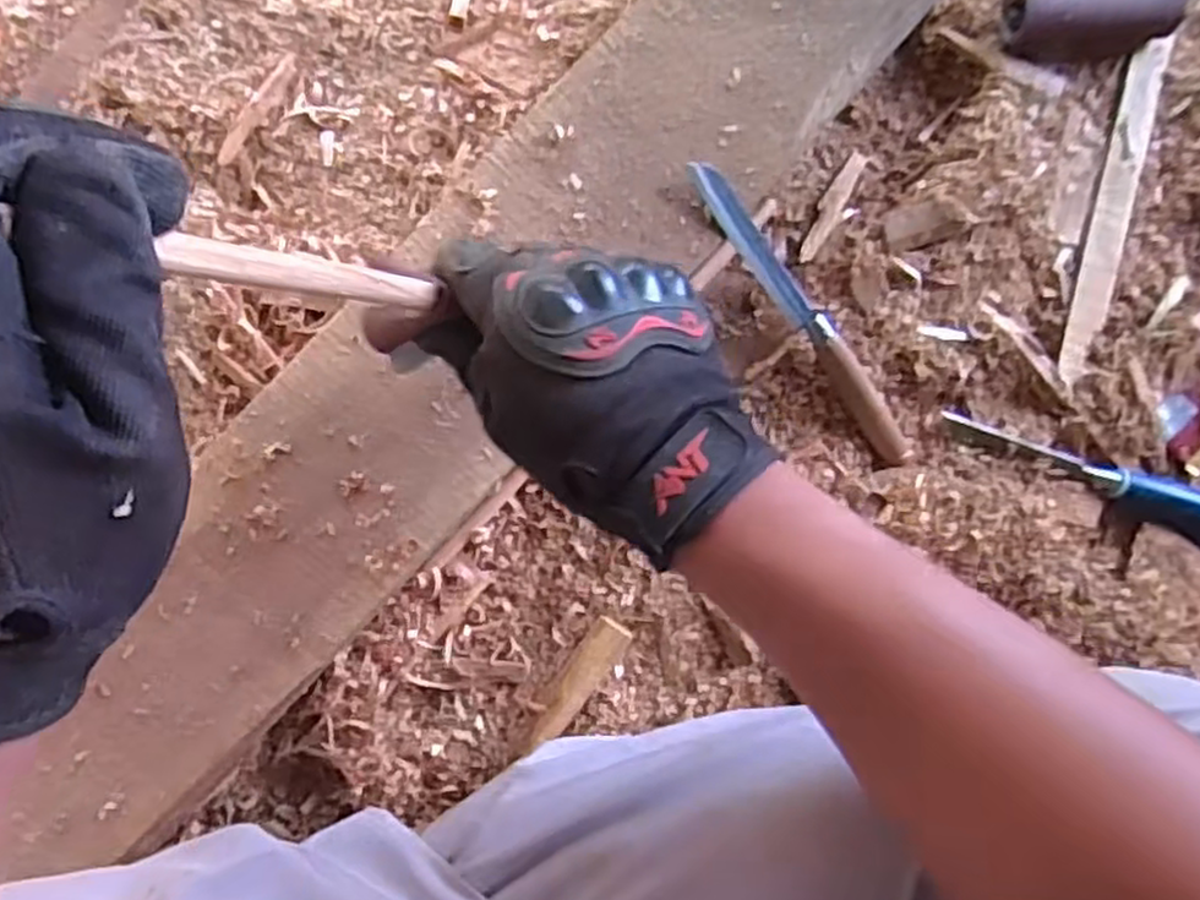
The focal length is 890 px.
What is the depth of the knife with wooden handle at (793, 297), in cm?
50.3
